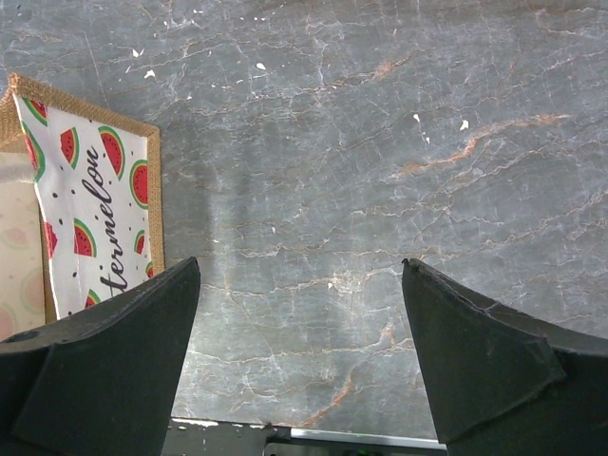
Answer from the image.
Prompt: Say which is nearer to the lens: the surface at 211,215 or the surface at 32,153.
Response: surface at 32,153

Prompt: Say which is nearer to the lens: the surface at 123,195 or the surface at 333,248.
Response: surface at 123,195

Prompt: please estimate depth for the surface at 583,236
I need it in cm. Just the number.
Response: 36.4

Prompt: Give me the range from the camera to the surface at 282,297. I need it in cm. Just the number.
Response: 37.5

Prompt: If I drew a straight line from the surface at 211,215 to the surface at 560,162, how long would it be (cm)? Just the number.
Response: 34.9

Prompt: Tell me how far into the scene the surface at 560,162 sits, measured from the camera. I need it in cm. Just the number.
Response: 36.0

